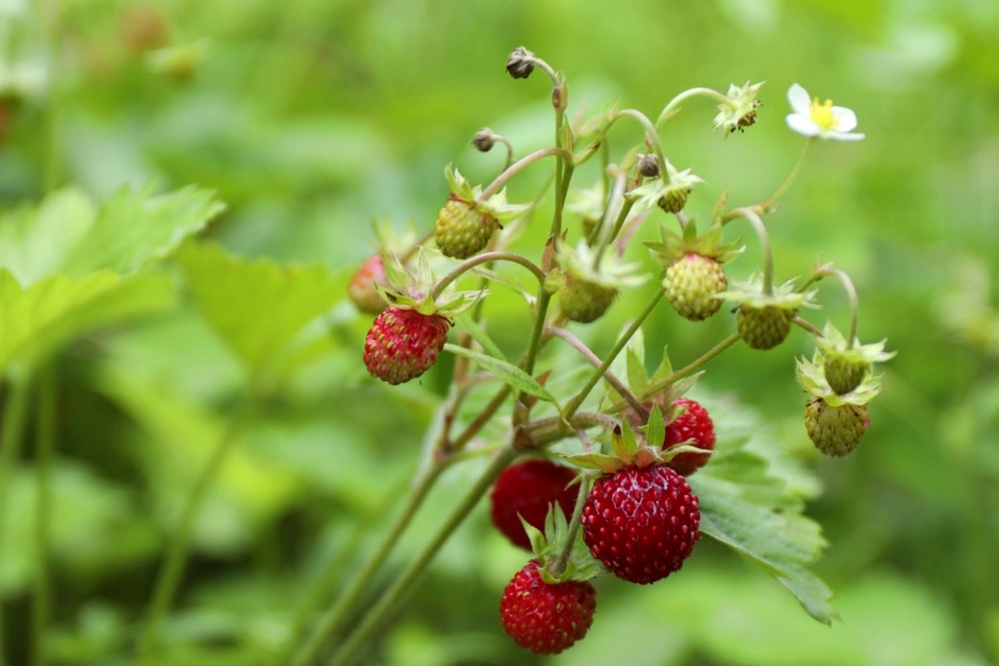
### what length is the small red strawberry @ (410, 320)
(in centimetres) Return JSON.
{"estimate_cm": 1.5}

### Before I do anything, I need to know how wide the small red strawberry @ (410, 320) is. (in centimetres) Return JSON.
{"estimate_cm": 0.8}

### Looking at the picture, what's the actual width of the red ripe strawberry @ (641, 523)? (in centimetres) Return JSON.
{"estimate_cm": 1.3}

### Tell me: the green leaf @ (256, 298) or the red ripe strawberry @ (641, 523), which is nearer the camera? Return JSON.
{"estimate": "red ripe strawberry"}

